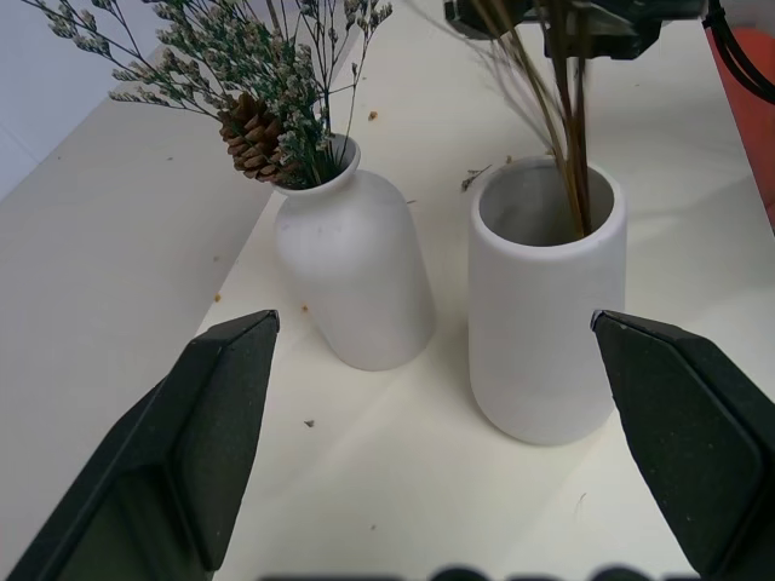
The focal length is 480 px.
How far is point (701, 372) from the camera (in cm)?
7.0
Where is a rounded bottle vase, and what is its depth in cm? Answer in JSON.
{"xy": [352, 285], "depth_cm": 23.2}
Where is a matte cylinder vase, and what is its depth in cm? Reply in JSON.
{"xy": [546, 303], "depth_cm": 17.5}
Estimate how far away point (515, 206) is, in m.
0.196
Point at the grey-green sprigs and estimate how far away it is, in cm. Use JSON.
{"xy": [262, 73], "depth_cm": 17.0}
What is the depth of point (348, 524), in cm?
23.7
